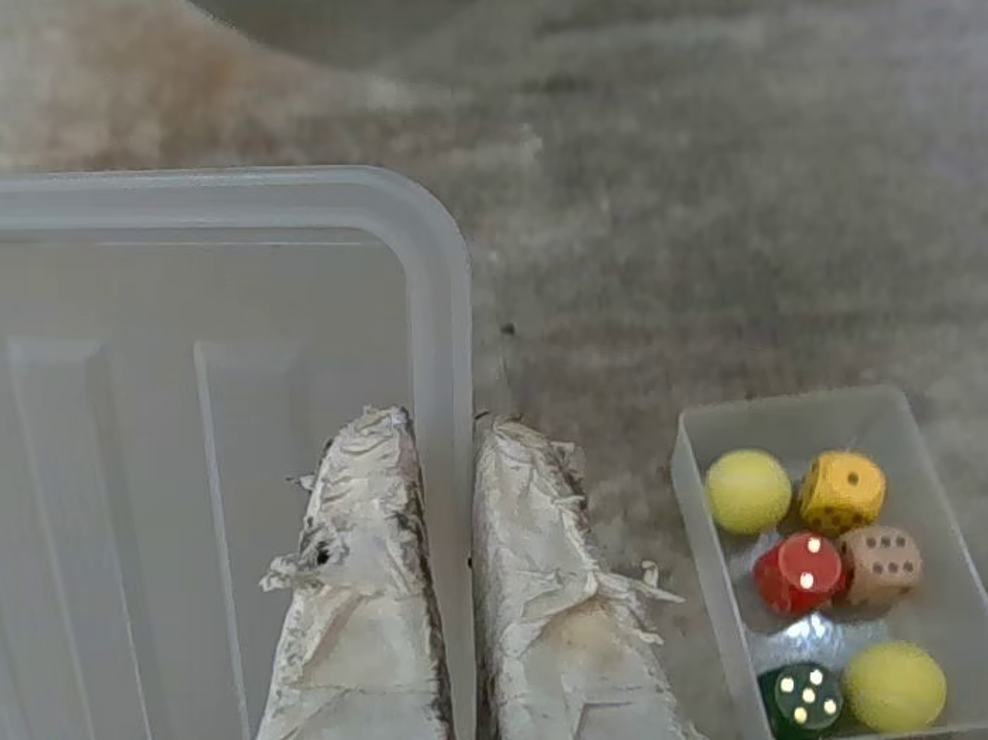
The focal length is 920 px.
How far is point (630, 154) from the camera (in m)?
0.949
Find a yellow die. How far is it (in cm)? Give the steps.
Pixel: (840, 492)
Edges: (828, 535), (856, 451)
Size in pixels = √((856 - 828)² + (535 - 451)²) = 89 px
Real size ≈ 6.9 cm
Distance from the camera = focal length · real size / size in pixels = 920 · 6.9 / 89 = 71.3 cm
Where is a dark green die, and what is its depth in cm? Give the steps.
Pixel: (801, 699)
Edges: (793, 663), (816, 738)
Size in pixels = √((816 - 793)² + (738 - 663)²) = 78 px
Real size ≈ 5.3 cm
Distance from the camera = focal length · real size / size in pixels = 920 · 5.3 / 78 = 62.5 cm
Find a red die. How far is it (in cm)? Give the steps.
Pixel: (798, 574)
Edges: (764, 599), (838, 550)
Size in pixels = √((838 - 764)² + (599 - 550)²) = 89 px
Real size ≈ 6.5 cm
Distance from the camera = focal length · real size / size in pixels = 920 · 6.5 / 89 = 67.2 cm
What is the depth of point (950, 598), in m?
0.658
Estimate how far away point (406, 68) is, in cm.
102.7
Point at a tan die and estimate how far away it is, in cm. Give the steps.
Pixel: (880, 568)
Edges: (878, 524), (886, 602)
Size in pixels = √((886 - 878)² + (602 - 524)²) = 78 px
Real size ≈ 5.9 cm
Distance from the camera = focal length · real size / size in pixels = 920 · 5.9 / 78 = 69.6 cm
